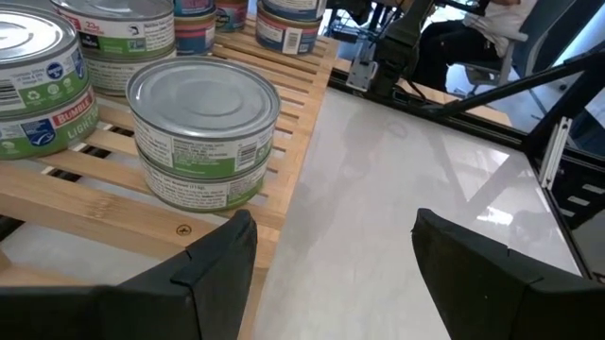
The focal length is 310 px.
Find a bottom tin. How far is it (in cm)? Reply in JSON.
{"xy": [194, 195], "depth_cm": 18.8}
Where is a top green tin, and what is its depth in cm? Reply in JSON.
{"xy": [125, 27], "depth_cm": 22.9}
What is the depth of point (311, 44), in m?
0.403
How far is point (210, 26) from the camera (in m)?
0.335
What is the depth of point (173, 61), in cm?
19.8
